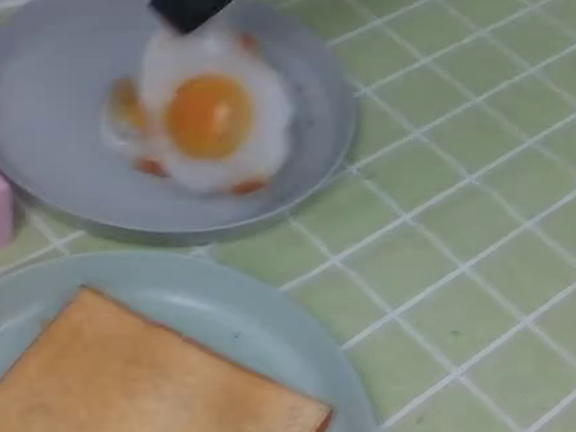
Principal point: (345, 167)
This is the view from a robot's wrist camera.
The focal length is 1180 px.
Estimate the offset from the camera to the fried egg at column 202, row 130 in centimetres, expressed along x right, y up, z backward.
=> (-6.7, 1.7, -54.5)
